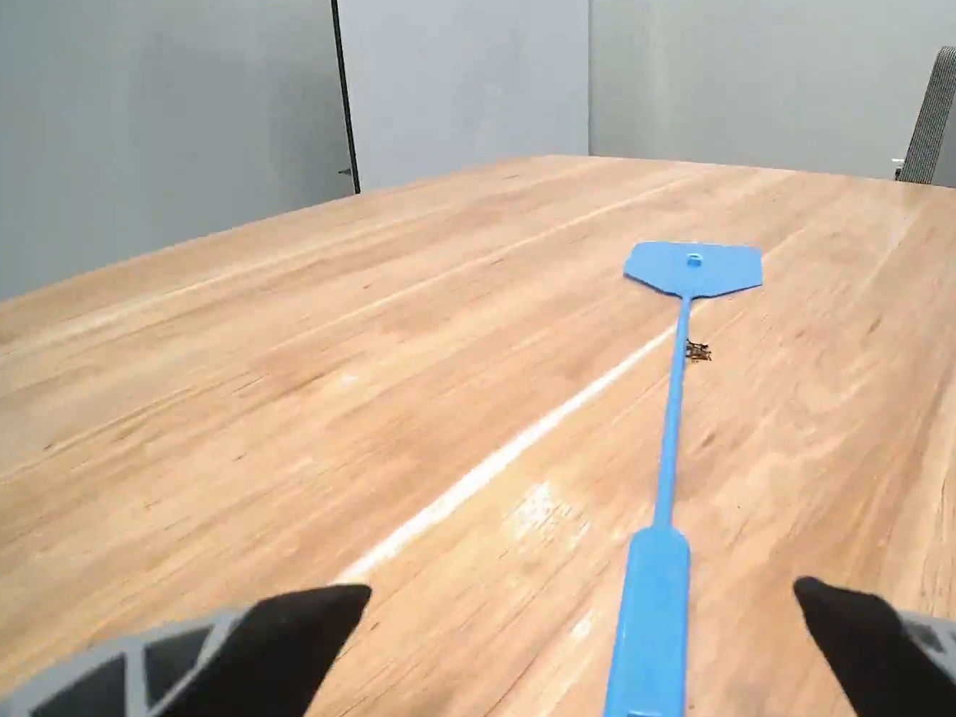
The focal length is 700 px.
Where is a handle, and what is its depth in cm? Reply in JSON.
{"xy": [655, 598], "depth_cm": 22.6}
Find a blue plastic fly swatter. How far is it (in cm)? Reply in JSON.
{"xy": [693, 271], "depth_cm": 52.8}
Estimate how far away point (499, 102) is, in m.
2.428
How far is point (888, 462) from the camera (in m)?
0.303
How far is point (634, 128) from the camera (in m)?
3.014
